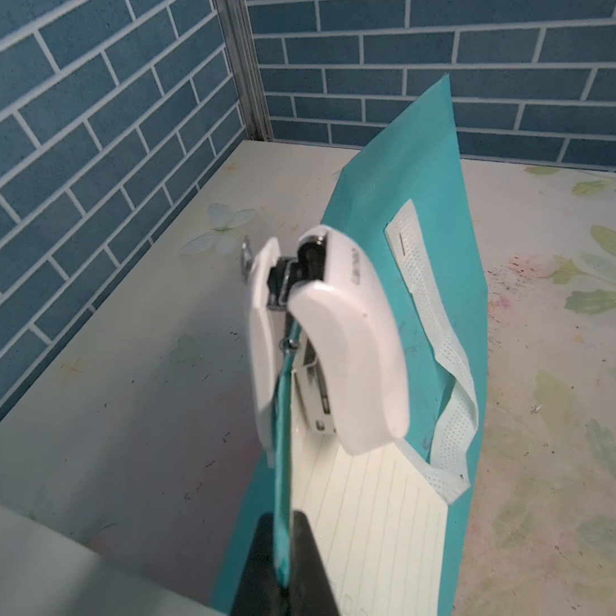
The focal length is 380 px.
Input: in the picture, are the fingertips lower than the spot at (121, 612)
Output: No.
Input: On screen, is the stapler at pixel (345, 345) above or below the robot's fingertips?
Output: In the photo, the stapler at pixel (345, 345) is above the robot's fingertips.
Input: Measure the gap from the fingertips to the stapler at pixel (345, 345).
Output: Approximately 4.3 centimeters.
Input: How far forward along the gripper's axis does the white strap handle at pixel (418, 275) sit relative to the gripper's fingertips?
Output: Still 12.1 centimeters.
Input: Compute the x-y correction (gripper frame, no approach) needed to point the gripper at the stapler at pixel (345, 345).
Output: Move the gripper 1.6 centimeters to the right and 3.6 centimeters up.
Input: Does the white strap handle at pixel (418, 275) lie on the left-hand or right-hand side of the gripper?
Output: Going by the photo, right.
